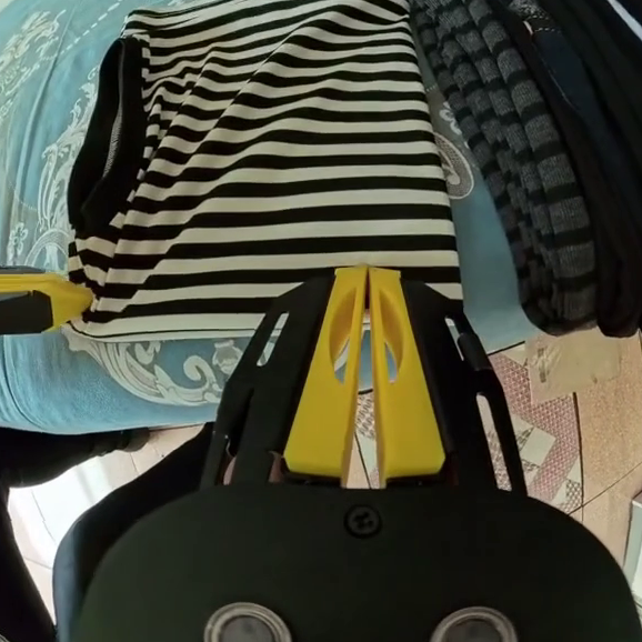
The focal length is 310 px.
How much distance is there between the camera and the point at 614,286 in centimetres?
10.4

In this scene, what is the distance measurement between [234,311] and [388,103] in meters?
0.158

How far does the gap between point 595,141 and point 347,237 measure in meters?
0.131

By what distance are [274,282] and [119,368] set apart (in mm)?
118

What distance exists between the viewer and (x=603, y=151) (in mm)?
83

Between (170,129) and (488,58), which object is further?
(170,129)

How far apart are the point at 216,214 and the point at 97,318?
0.096 meters

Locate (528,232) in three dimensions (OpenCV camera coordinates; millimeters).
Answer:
(116, -47, 144)

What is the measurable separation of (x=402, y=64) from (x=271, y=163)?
0.397ft

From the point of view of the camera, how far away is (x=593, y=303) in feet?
0.389

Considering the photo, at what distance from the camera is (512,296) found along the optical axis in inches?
6.50

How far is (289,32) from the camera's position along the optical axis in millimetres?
168

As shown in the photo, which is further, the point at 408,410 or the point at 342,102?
the point at 342,102

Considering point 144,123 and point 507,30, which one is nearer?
point 507,30

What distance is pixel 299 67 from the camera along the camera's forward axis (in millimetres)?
168

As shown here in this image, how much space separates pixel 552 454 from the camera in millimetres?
597

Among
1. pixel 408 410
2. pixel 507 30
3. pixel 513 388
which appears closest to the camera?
pixel 408 410

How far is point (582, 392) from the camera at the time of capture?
1.933ft

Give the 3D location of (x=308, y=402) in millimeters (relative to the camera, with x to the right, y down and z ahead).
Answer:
(-3, 20, 75)

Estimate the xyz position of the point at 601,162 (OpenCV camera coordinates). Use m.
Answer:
(0.122, -0.067, 0.088)

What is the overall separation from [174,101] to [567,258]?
263mm

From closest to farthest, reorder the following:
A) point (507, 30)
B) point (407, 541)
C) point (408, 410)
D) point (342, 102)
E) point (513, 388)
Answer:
point (407, 541) → point (408, 410) → point (507, 30) → point (342, 102) → point (513, 388)

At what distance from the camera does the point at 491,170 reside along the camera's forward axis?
0.516ft
